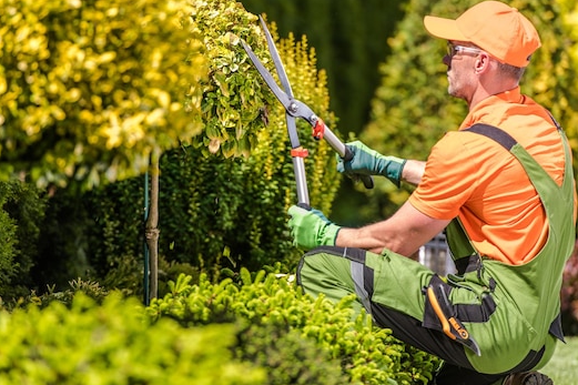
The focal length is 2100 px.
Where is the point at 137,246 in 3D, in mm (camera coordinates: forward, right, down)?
(11260, -814, 291)

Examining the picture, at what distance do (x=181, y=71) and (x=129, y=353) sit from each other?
1121 mm

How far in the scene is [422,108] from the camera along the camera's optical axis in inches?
628

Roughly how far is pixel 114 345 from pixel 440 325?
2475 millimetres

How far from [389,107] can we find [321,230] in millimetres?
9276

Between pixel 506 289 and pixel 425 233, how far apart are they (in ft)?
1.08

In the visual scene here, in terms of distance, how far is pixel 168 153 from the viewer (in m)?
11.0

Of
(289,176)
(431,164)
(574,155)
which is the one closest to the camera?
(431,164)

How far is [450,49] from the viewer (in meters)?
7.70

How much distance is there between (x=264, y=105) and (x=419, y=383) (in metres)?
1.22

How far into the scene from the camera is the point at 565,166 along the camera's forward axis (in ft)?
23.7

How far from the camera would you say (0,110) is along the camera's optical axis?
5.19 meters

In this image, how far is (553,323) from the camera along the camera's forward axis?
7.48 m

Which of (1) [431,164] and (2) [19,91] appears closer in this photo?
(2) [19,91]

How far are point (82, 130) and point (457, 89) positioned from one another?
8.85 feet

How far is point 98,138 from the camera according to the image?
522 centimetres

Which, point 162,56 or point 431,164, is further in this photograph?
point 431,164

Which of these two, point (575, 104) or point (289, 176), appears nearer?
point (289, 176)

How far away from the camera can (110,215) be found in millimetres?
11175

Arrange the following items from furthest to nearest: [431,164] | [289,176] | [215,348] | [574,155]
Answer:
1. [574,155]
2. [289,176]
3. [431,164]
4. [215,348]

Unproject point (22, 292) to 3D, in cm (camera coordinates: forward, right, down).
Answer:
(979, -124, 46)

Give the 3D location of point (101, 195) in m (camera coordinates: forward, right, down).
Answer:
(11.08, -0.99, 0.02)

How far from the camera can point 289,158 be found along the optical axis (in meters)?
11.3
